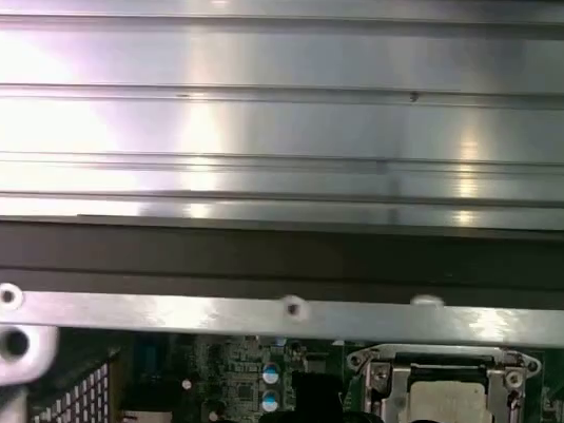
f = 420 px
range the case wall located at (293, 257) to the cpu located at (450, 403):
18.8 cm
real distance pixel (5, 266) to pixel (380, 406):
19.8 cm
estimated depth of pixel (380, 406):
21.6 cm
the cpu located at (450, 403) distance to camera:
21.1 cm
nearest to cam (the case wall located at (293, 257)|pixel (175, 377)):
the case wall located at (293, 257)
